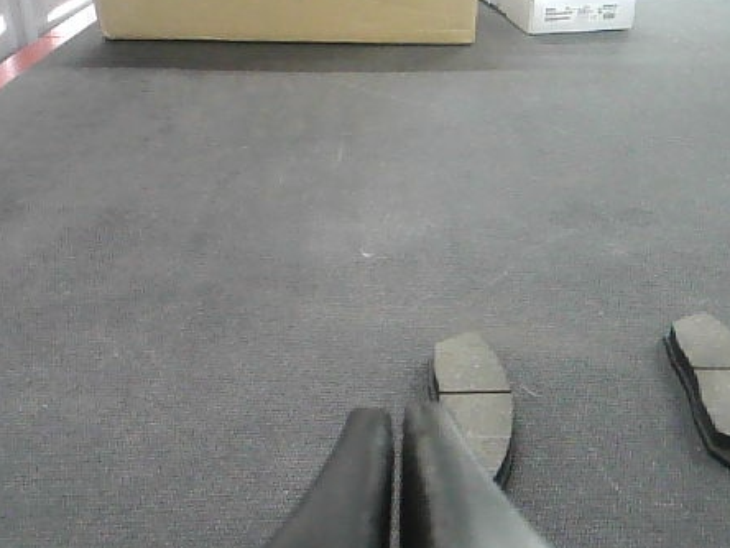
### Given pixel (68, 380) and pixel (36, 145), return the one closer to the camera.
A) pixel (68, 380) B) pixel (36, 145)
A

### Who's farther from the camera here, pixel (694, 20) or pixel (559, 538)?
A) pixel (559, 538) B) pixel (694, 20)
B

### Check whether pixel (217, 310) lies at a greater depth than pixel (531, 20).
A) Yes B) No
B

